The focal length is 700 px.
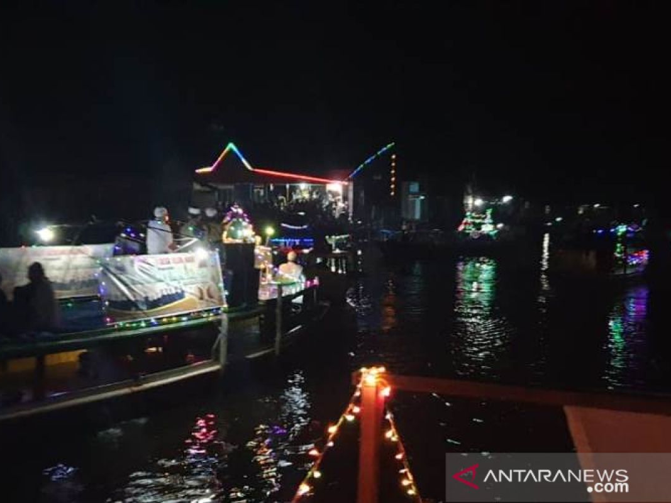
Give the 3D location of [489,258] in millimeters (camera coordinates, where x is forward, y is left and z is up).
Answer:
(36326, -7980, -342)

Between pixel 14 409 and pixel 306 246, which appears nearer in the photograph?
pixel 14 409

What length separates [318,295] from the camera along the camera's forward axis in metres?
16.2

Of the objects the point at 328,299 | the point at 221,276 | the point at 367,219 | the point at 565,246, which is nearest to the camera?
the point at 221,276

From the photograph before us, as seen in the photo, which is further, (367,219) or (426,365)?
(367,219)

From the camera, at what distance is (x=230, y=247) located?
11.6 meters

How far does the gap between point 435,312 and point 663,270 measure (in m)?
19.2

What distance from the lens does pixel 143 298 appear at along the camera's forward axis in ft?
30.6

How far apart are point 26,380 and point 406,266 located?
22.9 meters

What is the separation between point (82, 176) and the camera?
19.4m

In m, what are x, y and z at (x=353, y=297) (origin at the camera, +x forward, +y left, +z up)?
(20.48, -0.52, -1.35)

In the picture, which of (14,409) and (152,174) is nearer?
(14,409)

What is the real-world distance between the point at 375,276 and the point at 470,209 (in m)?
33.0

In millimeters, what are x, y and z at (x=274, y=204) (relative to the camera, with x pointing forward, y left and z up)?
(27620, 2415, 1880)

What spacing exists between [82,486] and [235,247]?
532 cm

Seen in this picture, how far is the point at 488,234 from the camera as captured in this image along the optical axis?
38.6 meters

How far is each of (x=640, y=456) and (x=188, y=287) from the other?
262 inches

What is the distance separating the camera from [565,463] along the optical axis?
20.3 feet

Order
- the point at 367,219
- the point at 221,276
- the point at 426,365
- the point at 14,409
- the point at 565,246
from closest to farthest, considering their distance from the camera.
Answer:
the point at 14,409 < the point at 221,276 < the point at 426,365 < the point at 367,219 < the point at 565,246

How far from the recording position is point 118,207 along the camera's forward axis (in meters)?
20.1

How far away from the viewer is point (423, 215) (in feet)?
153

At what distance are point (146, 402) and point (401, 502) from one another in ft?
12.3

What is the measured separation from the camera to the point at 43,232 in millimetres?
12950
